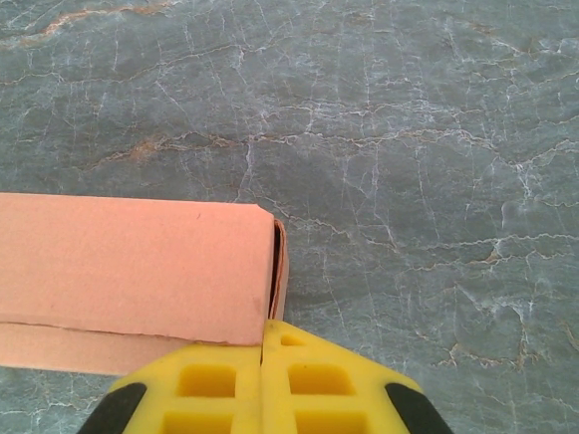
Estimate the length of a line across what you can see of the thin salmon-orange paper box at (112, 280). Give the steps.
Actual size ≈ 4.3 cm
Edges: (108, 373), (116, 198)
Apparent size = sqrt((116 - 108)^2 + (373 - 198)^2) = 175 px
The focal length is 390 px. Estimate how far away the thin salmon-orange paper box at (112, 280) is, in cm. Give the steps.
Distance from the camera = focal length * actual size / apparent size = 390 * 4.3 / 175 = 9.6 cm
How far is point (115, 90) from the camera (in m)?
0.238
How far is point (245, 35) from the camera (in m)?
0.242
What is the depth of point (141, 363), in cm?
9.0
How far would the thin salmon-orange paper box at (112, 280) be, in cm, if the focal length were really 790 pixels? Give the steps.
Distance from the camera = focal length * actual size / apparent size = 790 * 4.3 / 175 = 19.4 cm
